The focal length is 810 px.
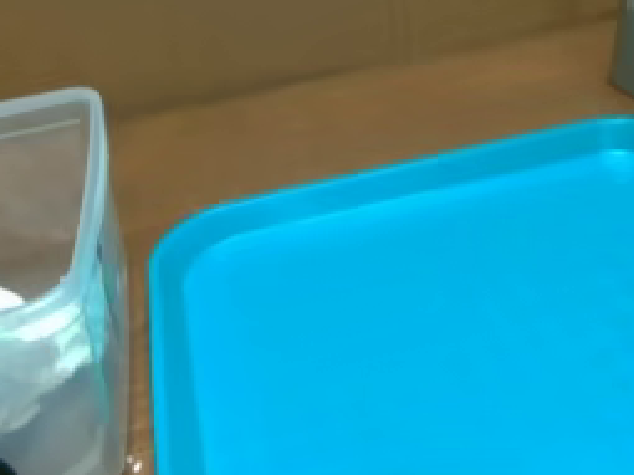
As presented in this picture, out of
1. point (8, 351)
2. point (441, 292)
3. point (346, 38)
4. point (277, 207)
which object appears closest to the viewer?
point (8, 351)

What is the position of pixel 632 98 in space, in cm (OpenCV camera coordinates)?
(20.3, -9.0, 52.6)

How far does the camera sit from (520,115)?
0.52 m

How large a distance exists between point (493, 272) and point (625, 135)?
0.14 metres

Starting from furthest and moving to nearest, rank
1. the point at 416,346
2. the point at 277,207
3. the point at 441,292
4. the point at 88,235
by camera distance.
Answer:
the point at 277,207, the point at 441,292, the point at 416,346, the point at 88,235

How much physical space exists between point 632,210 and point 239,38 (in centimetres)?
31.0

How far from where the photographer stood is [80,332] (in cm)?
26.2

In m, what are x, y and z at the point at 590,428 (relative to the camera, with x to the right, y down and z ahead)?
(0.100, 0.070, 0.305)

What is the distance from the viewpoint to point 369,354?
35.4 centimetres

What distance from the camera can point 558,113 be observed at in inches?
20.47

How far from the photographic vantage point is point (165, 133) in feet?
1.90

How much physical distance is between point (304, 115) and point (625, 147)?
0.707ft

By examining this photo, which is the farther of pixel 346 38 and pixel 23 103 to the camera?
pixel 346 38

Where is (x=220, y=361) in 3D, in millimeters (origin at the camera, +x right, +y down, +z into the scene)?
(-44, 55, 362)

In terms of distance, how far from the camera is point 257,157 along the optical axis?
0.53 metres

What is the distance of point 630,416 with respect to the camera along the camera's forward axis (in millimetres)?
307

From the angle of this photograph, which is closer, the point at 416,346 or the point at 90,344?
the point at 90,344

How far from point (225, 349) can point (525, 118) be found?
26.4cm

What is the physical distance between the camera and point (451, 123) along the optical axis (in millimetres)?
528

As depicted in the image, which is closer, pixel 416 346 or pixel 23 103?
pixel 416 346

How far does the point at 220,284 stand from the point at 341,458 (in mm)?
130

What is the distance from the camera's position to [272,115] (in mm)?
577

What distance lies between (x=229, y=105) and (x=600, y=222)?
0.29 m
